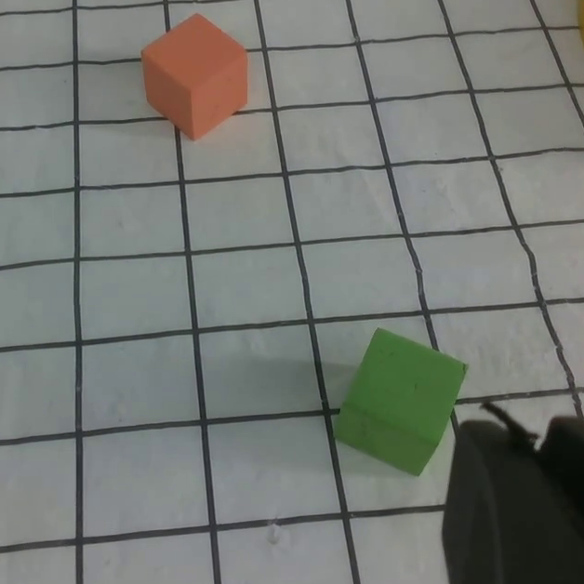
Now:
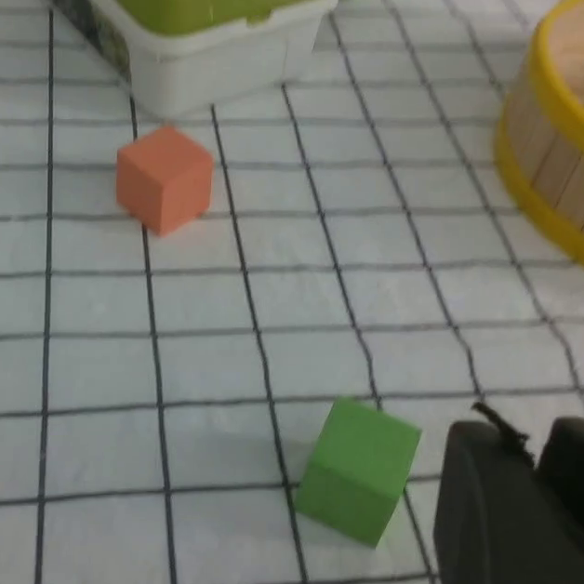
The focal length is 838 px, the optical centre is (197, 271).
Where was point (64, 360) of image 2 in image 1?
[96, 285]
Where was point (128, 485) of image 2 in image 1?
[165, 418]
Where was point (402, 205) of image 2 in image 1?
[466, 87]
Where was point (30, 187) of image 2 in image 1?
[55, 89]
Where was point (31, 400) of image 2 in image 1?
[64, 329]
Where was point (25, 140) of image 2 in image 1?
[48, 33]
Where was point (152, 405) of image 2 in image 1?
[187, 331]
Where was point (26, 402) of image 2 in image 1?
[59, 332]
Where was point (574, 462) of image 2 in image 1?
on the gripper
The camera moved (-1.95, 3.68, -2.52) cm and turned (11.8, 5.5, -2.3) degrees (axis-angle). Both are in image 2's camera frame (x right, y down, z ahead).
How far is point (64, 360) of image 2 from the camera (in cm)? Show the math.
In image 1: (96, 285)
Lens distortion: small
With the camera's turn undone = (96, 285) rotated by (-11.8, -5.5, 2.3) degrees = (5, 457)
Shift in y = 457 - 360 = 97 px
Pixels from centre = 457 - 271 = 186 px
Depth = (focal length * move down - pixels from centre * move ahead) / shift = (838 * 3.68 - 186 * (-2.52)) / 97 = (3083.84 - (-468.72)) / 97 = 3552.56 / 97 = 36.6 cm
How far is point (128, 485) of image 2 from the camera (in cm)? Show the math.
In image 1: (165, 418)
Lens distortion: small
With the camera's turn undone = (165, 418) rotated by (-11.8, -5.5, 2.3) degrees = (69, 604)
Shift in y = 604 - 485 = 119 px
Pixels from centre = 604 - 271 = 333 px
Depth = (focal length * move down - pixels from centre * move ahead) / shift = (838 * 3.68 - 333 * (-2.52)) / 119 = (3083.84 - (-839.16)) / 119 = 3923 / 119 = 33.0 cm
